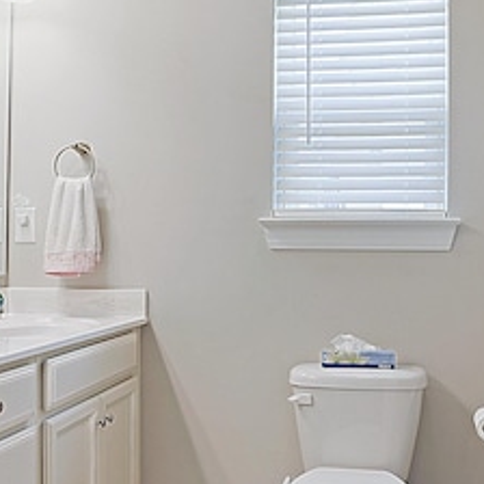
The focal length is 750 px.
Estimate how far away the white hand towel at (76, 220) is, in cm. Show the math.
Opposite edges: (71, 176), (71, 276)
Real span ≈ 33.3 cm
Apparent span = 276 - 176 = 100 px
Distance = focal length · real span / apparent span = 750 · 33.3 / 100 = 249.7 cm
